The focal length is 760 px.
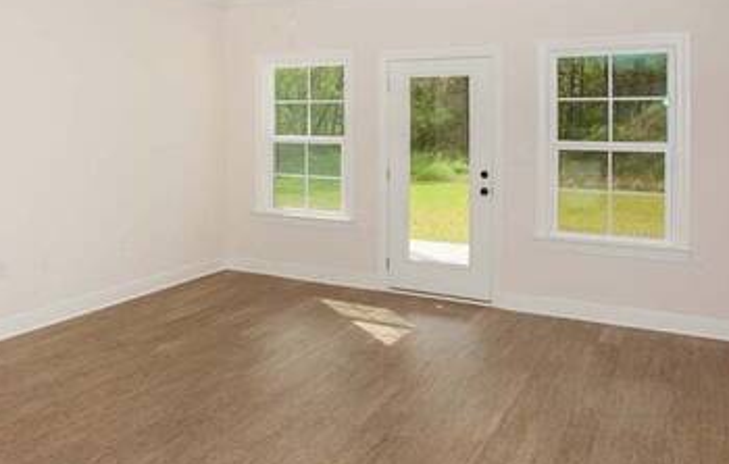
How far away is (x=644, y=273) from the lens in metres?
5.70

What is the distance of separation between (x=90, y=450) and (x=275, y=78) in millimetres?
4436

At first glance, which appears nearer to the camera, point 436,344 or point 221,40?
point 436,344

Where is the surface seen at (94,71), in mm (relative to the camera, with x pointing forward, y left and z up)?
(5611, 2083, 1241)

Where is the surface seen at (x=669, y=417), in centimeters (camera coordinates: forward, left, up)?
(407, -150, -92)

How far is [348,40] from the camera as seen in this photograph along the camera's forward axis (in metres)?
6.51

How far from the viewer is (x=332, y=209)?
6.92 m

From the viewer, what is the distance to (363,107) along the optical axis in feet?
21.5

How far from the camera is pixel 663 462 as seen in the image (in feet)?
11.6

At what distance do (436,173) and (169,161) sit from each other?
90.5 inches

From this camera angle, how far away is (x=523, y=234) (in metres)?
6.03

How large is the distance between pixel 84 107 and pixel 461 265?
128 inches

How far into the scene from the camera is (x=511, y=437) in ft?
12.3

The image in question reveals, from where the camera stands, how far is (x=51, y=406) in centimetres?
384

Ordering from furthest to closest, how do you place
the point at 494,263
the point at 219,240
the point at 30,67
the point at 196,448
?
the point at 219,240 → the point at 494,263 → the point at 30,67 → the point at 196,448

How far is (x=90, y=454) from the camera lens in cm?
333

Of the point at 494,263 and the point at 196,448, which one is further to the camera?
the point at 494,263

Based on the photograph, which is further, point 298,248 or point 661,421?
point 298,248

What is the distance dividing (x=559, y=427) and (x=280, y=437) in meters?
1.36

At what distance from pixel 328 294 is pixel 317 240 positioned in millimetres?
634

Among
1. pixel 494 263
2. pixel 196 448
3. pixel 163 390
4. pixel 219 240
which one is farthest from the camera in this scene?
pixel 219 240

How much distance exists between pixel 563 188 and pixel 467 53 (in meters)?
1.27

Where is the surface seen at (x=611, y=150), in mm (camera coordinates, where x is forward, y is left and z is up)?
(5731, -1746, 591)
